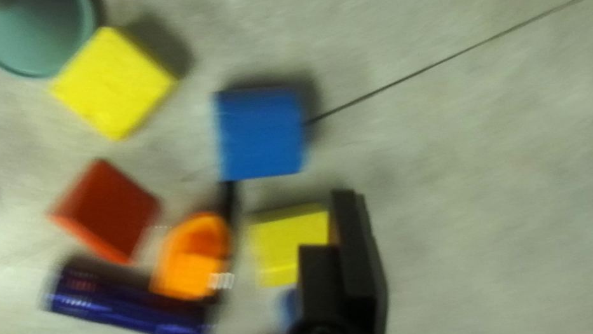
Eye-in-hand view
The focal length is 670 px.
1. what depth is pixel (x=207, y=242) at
Relative to the camera, pixel (x=207, y=242) sits at a depth of 340 mm.
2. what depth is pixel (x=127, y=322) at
Relative to the camera, pixel (x=127, y=322) sits at a depth of 352 mm.
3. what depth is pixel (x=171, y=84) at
Relative to the camera, pixel (x=171, y=84) sits at a depth of 308 mm.
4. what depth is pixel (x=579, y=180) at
Relative to the camera, pixel (x=579, y=180) sits at a depth of 404 mm.
